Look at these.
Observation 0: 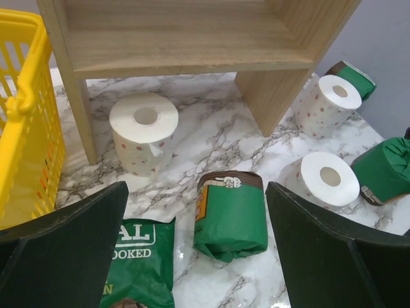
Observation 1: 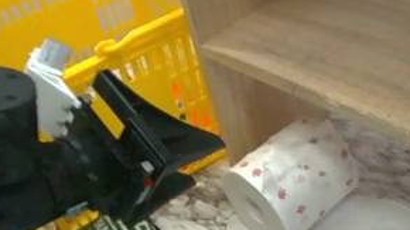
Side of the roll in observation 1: right.
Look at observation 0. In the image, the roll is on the right.
